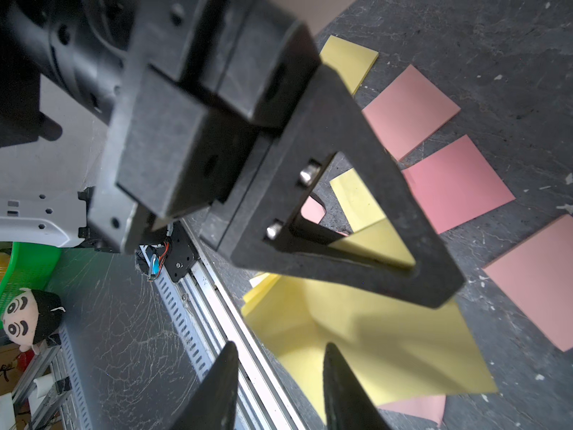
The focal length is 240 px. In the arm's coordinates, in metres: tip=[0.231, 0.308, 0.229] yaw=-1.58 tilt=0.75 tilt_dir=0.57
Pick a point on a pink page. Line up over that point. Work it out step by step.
Pink page: pixel (561, 275)
Going straight down, the gripper lands at: (293, 345)
Offset right in the picture ≈ 0.165 m
Offset up in the picture ≈ 0.022 m
Picture right, in the arm's axes = (cos(yaw), sin(yaw)) = (cos(-1.58), sin(-1.58)) = (-0.009, -1.000)
Picture up, in the arm's axes = (-sin(yaw), cos(yaw)) = (1.000, -0.009)
Move = offset right × picture right + offset up × picture up = 0.165 × (-0.009, -1.000) + 0.022 × (1.000, -0.009) = (0.021, -0.165) m
Target = tip + move = (0.231, 0.308) + (0.021, -0.165) = (0.252, 0.143) m
Length of the move = √(0.021² + (-0.165)²) = 0.166 m
Lined up before moving (within 0.02 m)? 0.166 ≥ 0.02, so no
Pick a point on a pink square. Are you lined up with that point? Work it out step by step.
Pink square: pixel (458, 189)
Going straight down, the gripper lands at: (293, 345)
Offset right in the picture ≈ 0.098 m
Offset up in the picture ≈ 0.101 m
Picture right, in the arm's axes = (cos(yaw), sin(yaw)) = (cos(-1.58), sin(-1.58)) = (-0.009, -1.000)
Picture up, in the arm's axes = (-sin(yaw), cos(yaw)) = (1.000, -0.009)
Move = offset right × picture right + offset up × picture up = 0.098 × (-0.009, -1.000) + 0.101 × (1.000, -0.009) = (0.100, -0.099) m
Target = tip + move = (0.231, 0.308) + (0.100, -0.099) = (0.331, 0.209) m
Length of the move = √(0.100² + (-0.099)²) = 0.141 m
Lined up (within 0.02 m)? 0.141 ≥ 0.02, so no
